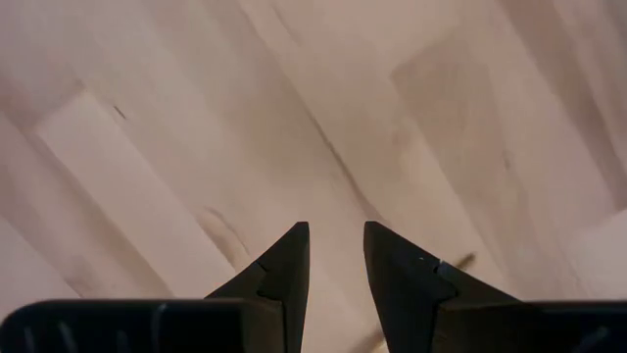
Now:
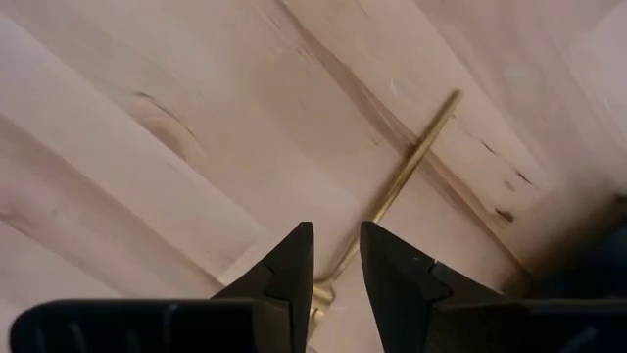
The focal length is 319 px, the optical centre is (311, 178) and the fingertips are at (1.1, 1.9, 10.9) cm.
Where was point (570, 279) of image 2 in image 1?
out of view
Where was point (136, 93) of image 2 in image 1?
[208, 209]
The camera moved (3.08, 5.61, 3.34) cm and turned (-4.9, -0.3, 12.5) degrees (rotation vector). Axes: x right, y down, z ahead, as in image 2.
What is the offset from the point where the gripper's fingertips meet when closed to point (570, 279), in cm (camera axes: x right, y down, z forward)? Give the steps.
Match in image 1: out of view, so can't triangulate
Depth by eye ≈ 19.7 cm
Right of the camera ≈ 16.3 cm
Down from the camera ≈ 6.4 cm
Offset = (right, down, depth) − fingertips = (16.3, 6.4, 19.7) − (1.1, 1.9, 10.9) = (15.2, 4.5, 8.8) cm
Would the fingertips close on that exact spot? no
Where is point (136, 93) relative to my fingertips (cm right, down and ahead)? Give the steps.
Match in image 1: (208, 209)
Lens distortion: small
Without the rotation = (208, 209) rotated by (4.9, 0.3, -12.5) degrees = (217, 203)
Parallax in y = 203 − 93 = 110 px
Pixels from centre = 203 − 178 = 25 px
Depth = (focal length × move down − pixels from centre × move ahead) / parallax = (319 × 5.61 − 25 × 3.34) / 110 = (1789.59 − 83.5) / 110 = 1706.09 / 110 = 15.5 cm
Right of the camera = (x − centre x) × depth / focal length = (136 − 311) × 15.5 / 319 = -8.5 cm
Down from the camera = (y − centre y) × depth / focal length = (93 − 178) × 15.5 / 319 = -4.1 cm
Offset = (right, down, depth) − fingertips = (-8.5, -4.1, 15.5) − (1.1, 1.9, 10.9) = (-9.6, -6.0, 4.6) cm
Would the fingertips close on that exact spot? no
